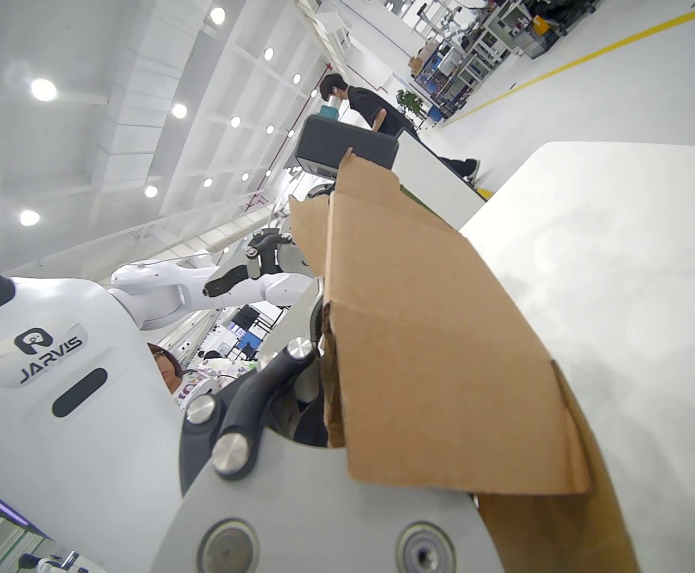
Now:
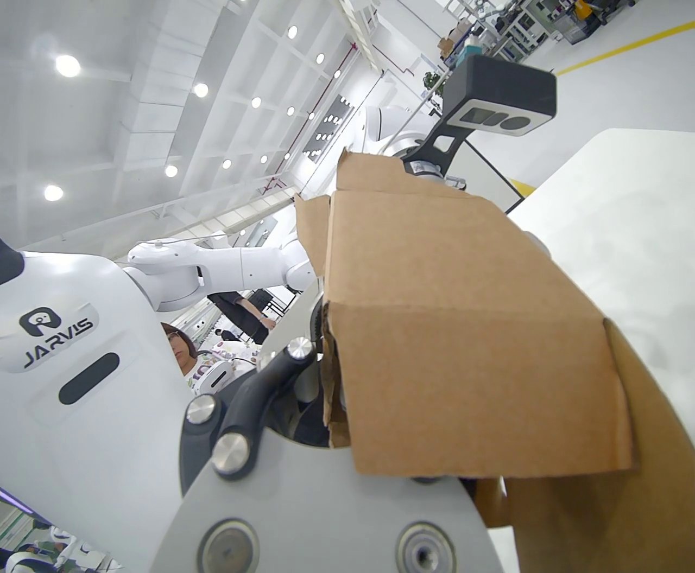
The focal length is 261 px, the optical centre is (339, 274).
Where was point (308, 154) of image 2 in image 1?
[289, 170]
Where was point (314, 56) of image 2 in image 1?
[290, 77]
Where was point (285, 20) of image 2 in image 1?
[261, 42]
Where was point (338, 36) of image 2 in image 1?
[313, 57]
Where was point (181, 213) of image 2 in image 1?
[161, 233]
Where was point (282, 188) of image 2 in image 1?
[265, 204]
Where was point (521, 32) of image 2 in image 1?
[485, 49]
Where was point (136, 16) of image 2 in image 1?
[112, 40]
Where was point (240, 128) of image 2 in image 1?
[220, 147]
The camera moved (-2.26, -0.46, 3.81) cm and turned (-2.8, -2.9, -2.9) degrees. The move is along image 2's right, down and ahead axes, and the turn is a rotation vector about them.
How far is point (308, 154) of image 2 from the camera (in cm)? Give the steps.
Same point in image 1: (289, 170)
Lens distortion: small
Without the rotation = (289, 170) rotated by (2.8, 2.9, 2.9) degrees = (307, 154)
Disparity in x = 307 - 308 = -1 px, too small to triangulate
Estimated depth ≈ 668.1 cm
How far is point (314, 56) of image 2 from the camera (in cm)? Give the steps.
Same point in image 1: (290, 77)
Lens distortion: too large to triangulate
Estimated depth ≈ 567.2 cm
